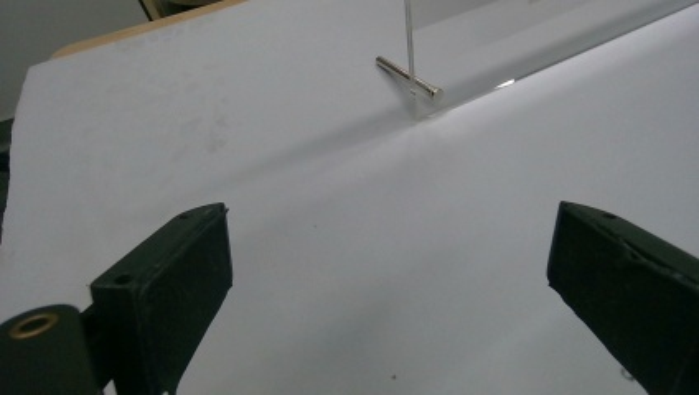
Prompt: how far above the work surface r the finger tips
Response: 5.5 cm

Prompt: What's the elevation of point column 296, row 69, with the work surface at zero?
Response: 0.0 cm

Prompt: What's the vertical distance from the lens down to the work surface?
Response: 15.1 cm

